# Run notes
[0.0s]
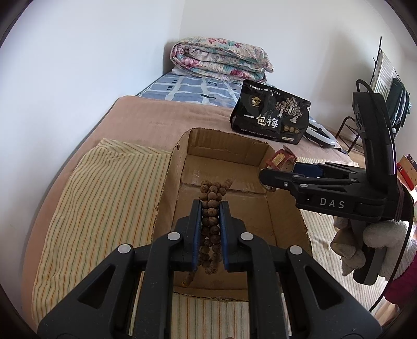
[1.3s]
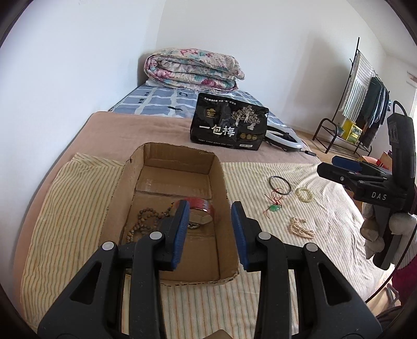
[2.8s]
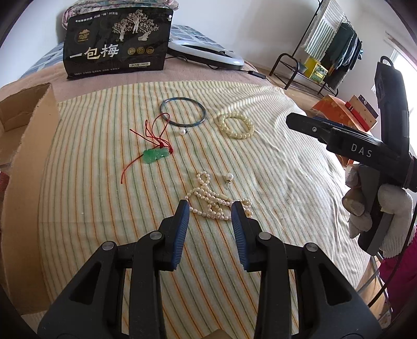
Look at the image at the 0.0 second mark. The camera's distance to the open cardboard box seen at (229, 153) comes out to 32.1 centimeters.
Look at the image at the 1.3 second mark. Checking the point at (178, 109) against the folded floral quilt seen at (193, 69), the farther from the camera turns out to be the folded floral quilt seen at (193, 69).
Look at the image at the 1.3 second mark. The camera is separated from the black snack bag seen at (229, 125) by 48.0 centimeters.
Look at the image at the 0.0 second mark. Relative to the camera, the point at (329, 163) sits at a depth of 18.7 centimeters.
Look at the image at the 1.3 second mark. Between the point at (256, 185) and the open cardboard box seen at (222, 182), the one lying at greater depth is the point at (256, 185).
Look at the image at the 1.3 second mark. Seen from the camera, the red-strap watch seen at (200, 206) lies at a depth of 23.4 centimeters.
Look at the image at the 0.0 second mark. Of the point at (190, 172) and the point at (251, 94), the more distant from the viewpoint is the point at (251, 94).
